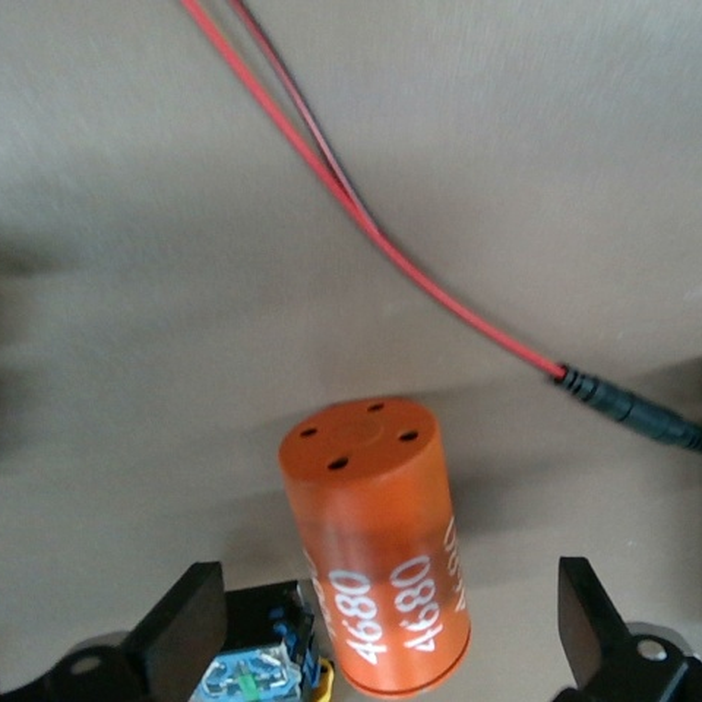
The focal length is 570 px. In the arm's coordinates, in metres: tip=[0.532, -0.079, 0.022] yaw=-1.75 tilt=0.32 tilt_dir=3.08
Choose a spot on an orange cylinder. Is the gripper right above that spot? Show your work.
Orange cylinder: pixel (382, 550)
Going straight down, the gripper lands at: (394, 571)
Gap right in the image ≈ -0.002 m
Gap up in the image ≈ 0.017 m
Image right, in the arm's axes = (cos(yaw), sin(yaw)) = (cos(-1.75), sin(-1.75)) = (-0.178, -0.984)
Image up, in the arm's axes = (-sin(yaw), cos(yaw)) = (0.984, -0.178)
Move = gap right × image right + gap up × image up = -0.002 × (-0.178, -0.984) + 0.017 × (0.984, -0.178) = (0.017, -0.001) m
New position = tip + move = (0.532, -0.079) + (0.017, -0.001) = (0.549, -0.080) m
Length of the move = √(0.017² + (-0.001)²) = 0.017 m
Lined up (within 0.02 m)? 0.017 < 0.02, so yes
